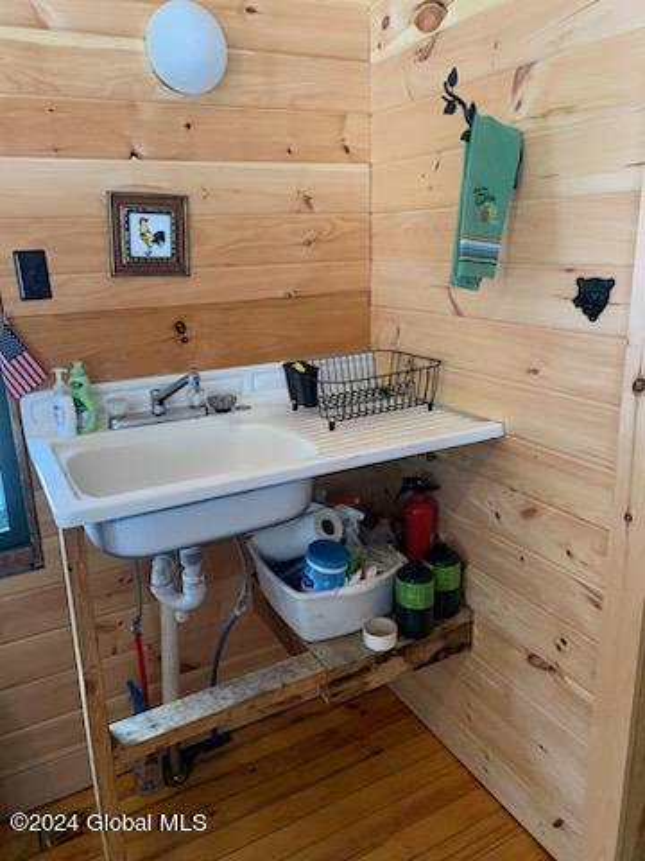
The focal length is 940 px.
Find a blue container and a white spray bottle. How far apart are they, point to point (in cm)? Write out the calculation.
Blue container: pixel (325, 567), depth ~ 236.9 cm
White spray bottle: pixel (63, 406), depth ~ 233.8 cm
Gap in the image plane ~ 76.4 cm
Depth gap = 236.9 - 233.8 = 3.1 cm
Total distance = sqrt(gap in the image plane**2 + depth gap**2) = sqrt(76.4**2 + 3.1**2) = 76.5 cm
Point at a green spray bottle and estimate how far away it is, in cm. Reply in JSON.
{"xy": [83, 400], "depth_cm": 238.0}
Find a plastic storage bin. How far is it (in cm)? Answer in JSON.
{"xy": [326, 603], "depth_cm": 237.6}
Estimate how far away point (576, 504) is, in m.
2.178
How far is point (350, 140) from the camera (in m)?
2.673
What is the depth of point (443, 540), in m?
2.636
